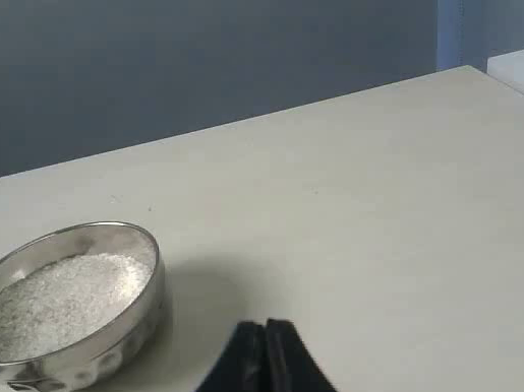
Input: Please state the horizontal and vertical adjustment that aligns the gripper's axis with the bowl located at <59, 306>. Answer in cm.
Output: left: 15.0 cm, then down: 11.5 cm
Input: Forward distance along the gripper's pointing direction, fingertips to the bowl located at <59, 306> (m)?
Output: 0.226 m
